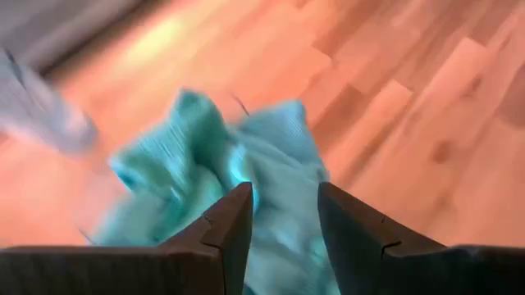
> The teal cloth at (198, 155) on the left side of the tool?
Yes.
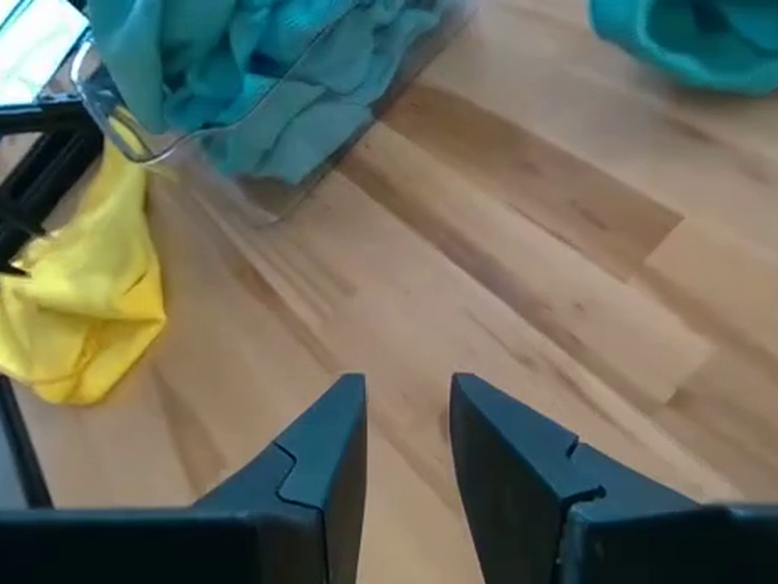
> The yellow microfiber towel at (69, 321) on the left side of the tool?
Yes.
